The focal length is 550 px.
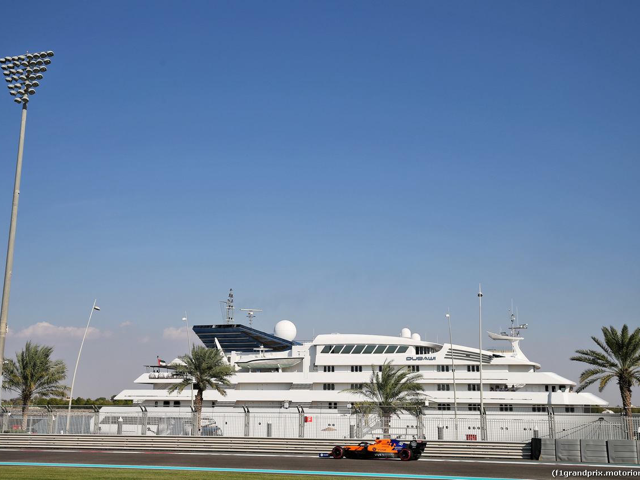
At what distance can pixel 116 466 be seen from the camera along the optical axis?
19.2m

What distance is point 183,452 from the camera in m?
24.9

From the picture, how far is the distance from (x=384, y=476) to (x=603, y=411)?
3152 centimetres

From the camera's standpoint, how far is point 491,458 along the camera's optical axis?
22918mm

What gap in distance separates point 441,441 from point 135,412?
613 inches

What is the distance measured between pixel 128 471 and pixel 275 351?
35.3 m

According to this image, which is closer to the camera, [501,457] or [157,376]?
[501,457]

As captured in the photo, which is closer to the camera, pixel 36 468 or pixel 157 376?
pixel 36 468

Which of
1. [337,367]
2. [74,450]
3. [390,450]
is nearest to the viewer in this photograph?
[390,450]

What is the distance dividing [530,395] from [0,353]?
3423cm

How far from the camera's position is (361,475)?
668 inches

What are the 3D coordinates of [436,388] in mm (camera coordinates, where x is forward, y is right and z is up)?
(43052, 9134, -11678)

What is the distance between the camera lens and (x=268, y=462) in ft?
67.1

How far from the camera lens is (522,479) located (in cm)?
1631

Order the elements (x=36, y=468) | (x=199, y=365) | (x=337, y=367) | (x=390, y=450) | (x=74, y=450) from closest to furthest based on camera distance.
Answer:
(x=36, y=468), (x=390, y=450), (x=74, y=450), (x=199, y=365), (x=337, y=367)

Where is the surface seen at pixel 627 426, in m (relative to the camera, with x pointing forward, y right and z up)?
(22.21, 12.50, -7.60)

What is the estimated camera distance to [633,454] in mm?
20463

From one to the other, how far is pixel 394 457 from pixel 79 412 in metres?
16.7

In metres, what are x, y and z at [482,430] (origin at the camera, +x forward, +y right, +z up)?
(24.64, 7.28, -8.58)

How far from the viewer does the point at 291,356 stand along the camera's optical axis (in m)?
47.3

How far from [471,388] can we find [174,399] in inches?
963

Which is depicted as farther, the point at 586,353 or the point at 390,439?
the point at 586,353

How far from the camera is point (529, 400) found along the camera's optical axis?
40.2 metres
